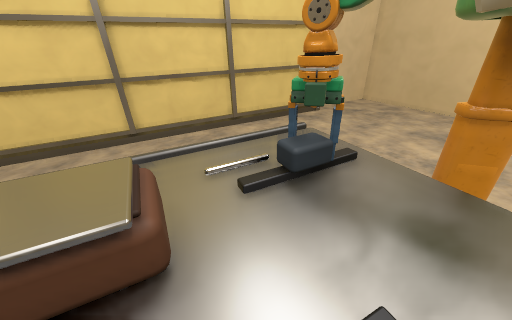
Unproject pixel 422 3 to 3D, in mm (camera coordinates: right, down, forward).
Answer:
(2470, -2321, 3215)

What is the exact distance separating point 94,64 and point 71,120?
670mm

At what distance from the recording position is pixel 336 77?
0.345 m

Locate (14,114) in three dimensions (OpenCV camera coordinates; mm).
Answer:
(-2422, -456, 2174)

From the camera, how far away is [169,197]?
14.02 inches

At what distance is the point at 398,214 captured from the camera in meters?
0.304

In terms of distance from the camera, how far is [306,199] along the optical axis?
34.0 cm

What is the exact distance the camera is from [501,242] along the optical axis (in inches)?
10.11

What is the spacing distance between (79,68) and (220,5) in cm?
170.7

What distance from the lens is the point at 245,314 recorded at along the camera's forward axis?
196mm

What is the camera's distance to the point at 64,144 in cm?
242.1

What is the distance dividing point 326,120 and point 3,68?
142.83 inches

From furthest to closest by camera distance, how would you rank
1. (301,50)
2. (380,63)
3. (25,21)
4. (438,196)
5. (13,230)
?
1. (380,63)
2. (301,50)
3. (25,21)
4. (438,196)
5. (13,230)

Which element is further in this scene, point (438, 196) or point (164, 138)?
point (164, 138)

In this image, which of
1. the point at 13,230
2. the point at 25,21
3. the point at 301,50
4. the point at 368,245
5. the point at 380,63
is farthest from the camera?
the point at 380,63

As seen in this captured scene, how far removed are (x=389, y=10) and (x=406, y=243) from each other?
4.739 metres

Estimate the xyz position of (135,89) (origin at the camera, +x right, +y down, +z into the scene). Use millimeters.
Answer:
(-1417, -829, 2548)

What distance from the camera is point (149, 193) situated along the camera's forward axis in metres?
0.245

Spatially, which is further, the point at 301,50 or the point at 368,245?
the point at 301,50

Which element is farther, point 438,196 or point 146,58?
point 146,58

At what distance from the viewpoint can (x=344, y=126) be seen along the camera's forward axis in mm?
2977

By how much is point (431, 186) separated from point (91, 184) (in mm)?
482

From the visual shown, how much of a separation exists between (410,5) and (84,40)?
444.5cm
